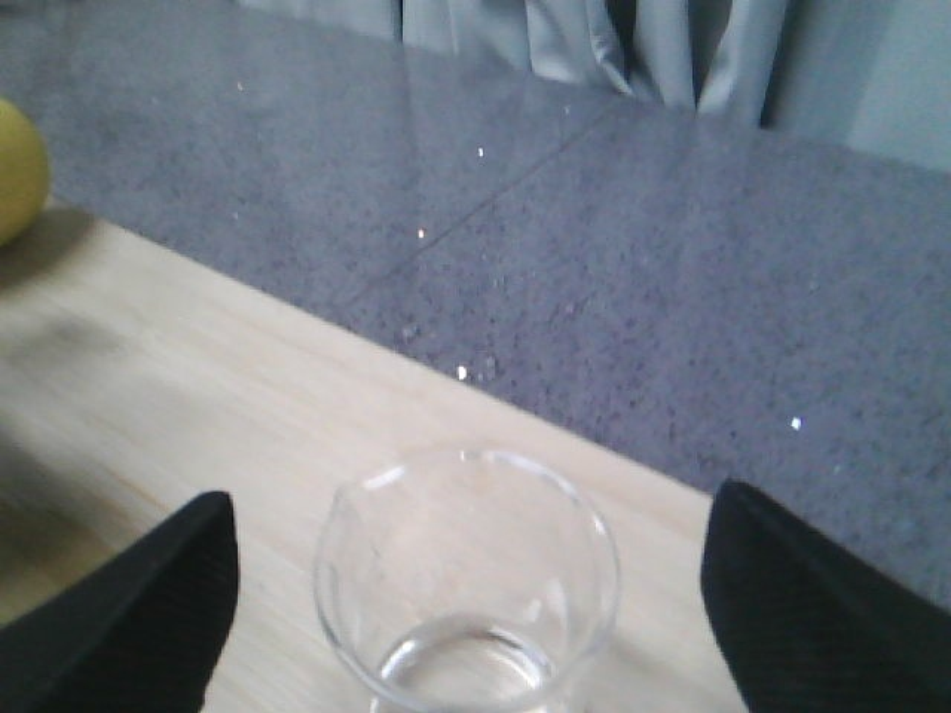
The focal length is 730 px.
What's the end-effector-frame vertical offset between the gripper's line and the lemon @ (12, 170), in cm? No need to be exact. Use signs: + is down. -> -3
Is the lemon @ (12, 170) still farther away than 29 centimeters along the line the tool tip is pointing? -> no
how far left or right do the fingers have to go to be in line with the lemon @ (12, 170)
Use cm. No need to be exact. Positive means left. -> 17
